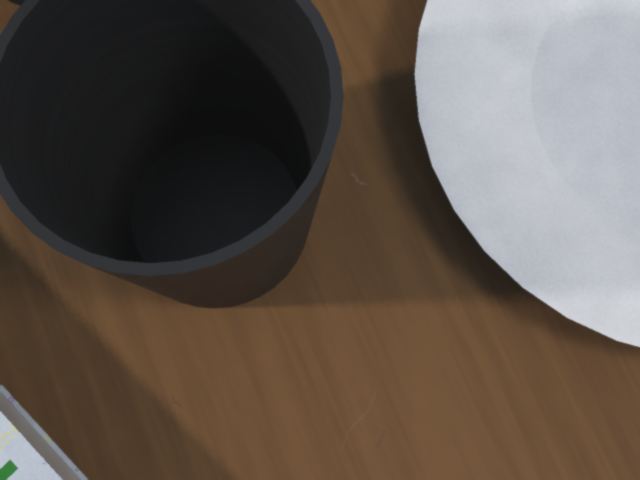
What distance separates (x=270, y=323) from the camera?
0.336 m

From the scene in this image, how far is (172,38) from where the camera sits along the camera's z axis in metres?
0.299

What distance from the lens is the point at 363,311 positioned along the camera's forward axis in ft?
1.103

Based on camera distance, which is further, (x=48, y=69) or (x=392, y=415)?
(x=392, y=415)

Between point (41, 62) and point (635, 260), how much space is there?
188 millimetres

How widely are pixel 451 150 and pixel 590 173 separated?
4.8cm

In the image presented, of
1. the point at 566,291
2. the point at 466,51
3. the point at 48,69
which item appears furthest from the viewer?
the point at 466,51

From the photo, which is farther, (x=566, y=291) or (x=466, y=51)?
(x=466, y=51)

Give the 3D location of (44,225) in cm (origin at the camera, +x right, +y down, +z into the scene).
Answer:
(-6.5, -0.3, 24.5)

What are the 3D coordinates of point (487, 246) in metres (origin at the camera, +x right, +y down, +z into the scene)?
(0.051, 0.002, 0.319)

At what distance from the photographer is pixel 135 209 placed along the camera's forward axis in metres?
0.345

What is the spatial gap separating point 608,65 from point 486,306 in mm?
93

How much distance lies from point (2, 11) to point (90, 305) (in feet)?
0.373

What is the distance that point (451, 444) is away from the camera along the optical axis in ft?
1.062

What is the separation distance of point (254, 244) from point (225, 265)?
1.1 cm

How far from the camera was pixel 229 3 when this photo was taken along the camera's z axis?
28.0 cm

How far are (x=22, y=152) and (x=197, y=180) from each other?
8.8 centimetres

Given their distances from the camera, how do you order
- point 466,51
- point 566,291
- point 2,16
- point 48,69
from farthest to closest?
point 2,16
point 466,51
point 566,291
point 48,69

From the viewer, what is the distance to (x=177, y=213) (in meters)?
0.344

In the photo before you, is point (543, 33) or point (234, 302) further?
point (543, 33)

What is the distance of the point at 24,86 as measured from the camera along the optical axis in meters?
0.268

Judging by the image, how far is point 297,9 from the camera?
0.259m

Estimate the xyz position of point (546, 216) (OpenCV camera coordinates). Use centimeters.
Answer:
(7.2, -0.7, 33.1)
